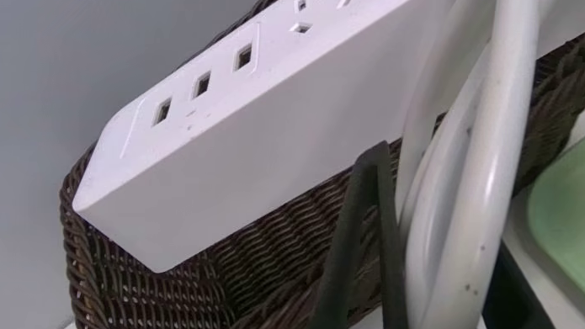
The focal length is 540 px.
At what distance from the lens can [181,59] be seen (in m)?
0.36

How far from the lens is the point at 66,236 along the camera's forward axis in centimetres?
32.6

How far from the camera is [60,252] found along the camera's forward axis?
1.351 feet

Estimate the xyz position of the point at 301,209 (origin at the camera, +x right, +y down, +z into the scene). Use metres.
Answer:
(0.008, 0.031, 0.369)

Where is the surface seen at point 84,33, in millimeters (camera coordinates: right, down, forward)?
(-117, -75, 329)

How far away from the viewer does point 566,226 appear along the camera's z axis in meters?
0.27

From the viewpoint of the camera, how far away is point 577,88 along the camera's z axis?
20.6cm

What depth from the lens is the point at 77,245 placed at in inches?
12.42

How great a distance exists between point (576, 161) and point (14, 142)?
0.33 m

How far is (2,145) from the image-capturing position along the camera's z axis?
1.154 ft

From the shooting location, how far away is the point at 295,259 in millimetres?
352

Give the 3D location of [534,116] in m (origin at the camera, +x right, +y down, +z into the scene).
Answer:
(0.097, -0.019, 0.207)

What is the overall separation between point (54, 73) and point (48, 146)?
0.168 feet

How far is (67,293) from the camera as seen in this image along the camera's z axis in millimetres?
436
